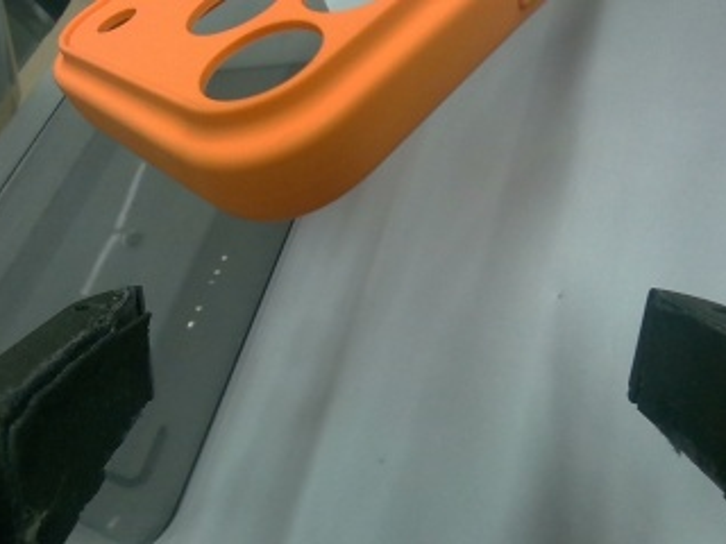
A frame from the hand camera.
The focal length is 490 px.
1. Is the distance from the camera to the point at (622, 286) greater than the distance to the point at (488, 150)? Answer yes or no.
No
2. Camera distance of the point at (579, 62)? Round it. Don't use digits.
Nineteen centimetres
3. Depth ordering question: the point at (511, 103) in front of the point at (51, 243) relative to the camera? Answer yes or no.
Yes
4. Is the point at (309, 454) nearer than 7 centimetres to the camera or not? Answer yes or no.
No
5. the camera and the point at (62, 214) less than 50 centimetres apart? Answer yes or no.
Yes
